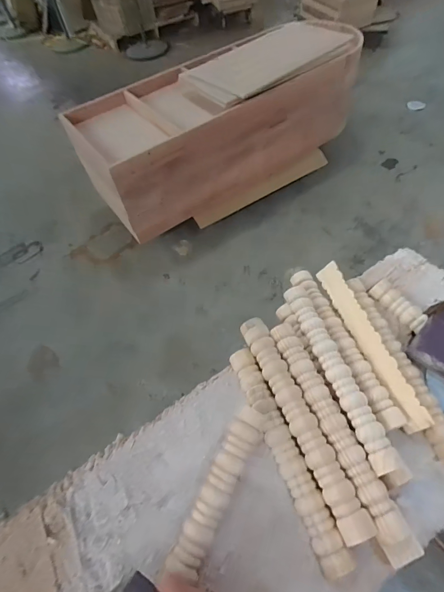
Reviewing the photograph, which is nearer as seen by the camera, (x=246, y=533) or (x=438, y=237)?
(x=246, y=533)

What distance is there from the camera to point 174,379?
118.3 cm

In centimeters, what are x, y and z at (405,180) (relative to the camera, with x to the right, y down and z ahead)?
(92.8, -58.3, 165.3)

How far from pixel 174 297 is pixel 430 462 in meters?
1.042

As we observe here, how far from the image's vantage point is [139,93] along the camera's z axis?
139.7 centimetres

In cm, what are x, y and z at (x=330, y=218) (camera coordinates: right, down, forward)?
(51.5, -36.8, 155.2)

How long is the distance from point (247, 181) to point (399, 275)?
1054mm

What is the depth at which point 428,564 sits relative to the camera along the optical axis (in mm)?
879

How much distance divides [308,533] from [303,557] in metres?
0.025

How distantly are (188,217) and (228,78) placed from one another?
0.618 meters

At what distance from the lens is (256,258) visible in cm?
140.7

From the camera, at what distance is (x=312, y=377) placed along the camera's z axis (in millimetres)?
466

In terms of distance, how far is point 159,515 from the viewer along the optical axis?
16.16 inches

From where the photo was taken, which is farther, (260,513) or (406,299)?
(406,299)

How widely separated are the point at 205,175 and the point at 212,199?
0.102 m

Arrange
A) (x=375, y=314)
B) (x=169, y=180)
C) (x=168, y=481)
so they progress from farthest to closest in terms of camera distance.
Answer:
(x=169, y=180)
(x=375, y=314)
(x=168, y=481)

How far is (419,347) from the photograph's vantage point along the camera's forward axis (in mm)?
476

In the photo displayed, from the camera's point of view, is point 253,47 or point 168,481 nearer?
point 168,481

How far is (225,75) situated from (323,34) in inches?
21.85

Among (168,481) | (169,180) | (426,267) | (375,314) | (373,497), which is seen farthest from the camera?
(169,180)

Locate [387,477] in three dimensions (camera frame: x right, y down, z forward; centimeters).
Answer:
(20.5, 22.5, 40.7)

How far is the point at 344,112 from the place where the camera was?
5.705ft

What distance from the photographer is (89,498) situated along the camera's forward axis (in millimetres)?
426
